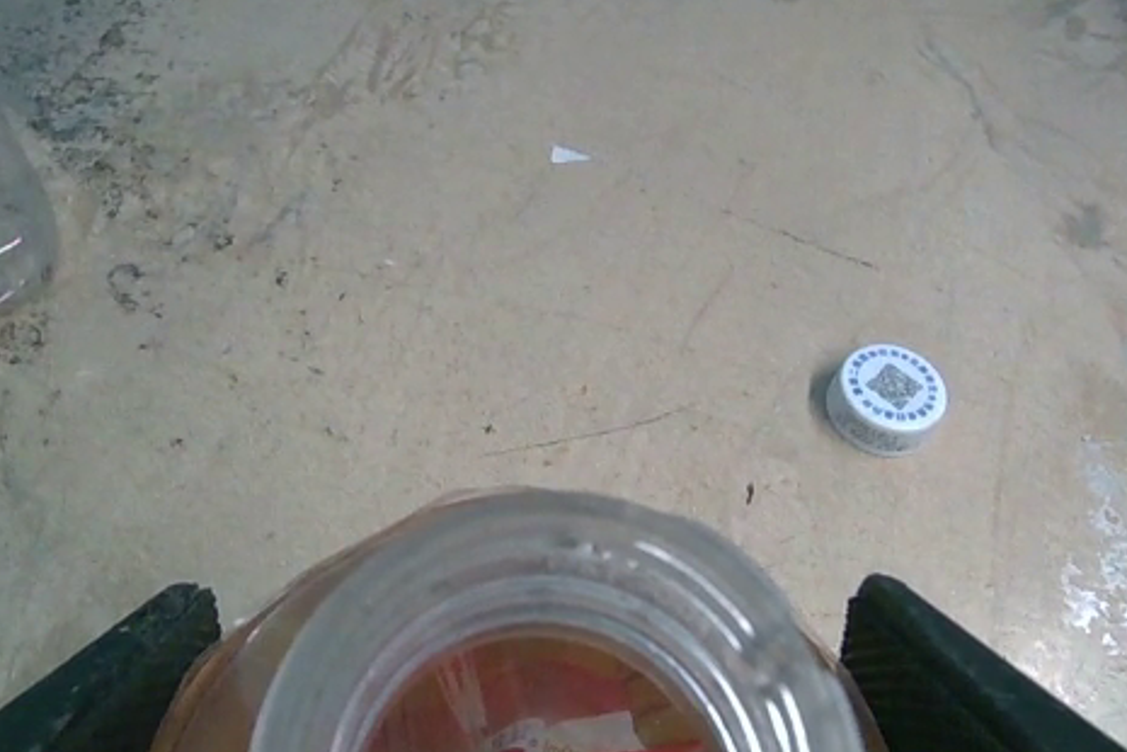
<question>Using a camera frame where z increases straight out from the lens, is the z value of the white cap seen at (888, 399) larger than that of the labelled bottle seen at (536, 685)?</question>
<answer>yes</answer>
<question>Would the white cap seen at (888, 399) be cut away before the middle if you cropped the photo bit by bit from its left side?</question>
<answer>no</answer>
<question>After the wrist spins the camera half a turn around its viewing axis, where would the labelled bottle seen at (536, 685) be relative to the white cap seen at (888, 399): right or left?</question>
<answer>right</answer>
